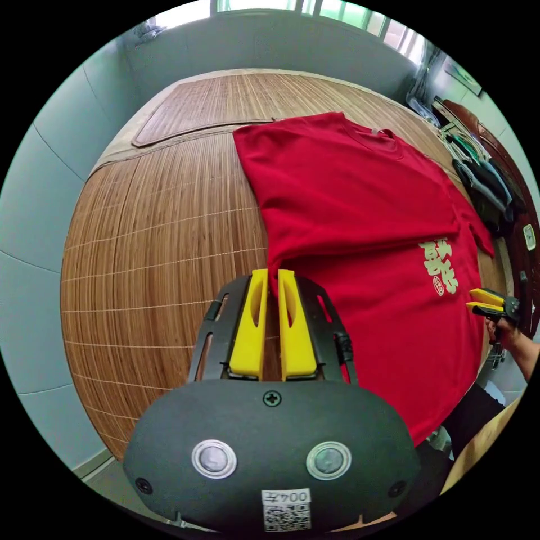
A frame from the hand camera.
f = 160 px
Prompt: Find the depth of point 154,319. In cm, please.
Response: ~17.1 centimetres

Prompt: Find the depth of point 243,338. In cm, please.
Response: ~7.4 centimetres

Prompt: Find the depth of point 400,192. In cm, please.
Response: ~22.3 centimetres

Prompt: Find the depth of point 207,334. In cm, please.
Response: ~7.5 centimetres

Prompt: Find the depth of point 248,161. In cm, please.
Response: ~19.9 centimetres

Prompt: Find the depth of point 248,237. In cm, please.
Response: ~19.7 centimetres

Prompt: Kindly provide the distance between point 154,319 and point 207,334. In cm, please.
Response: ~15.7 centimetres

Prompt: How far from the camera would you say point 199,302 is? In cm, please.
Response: ~18.0 centimetres

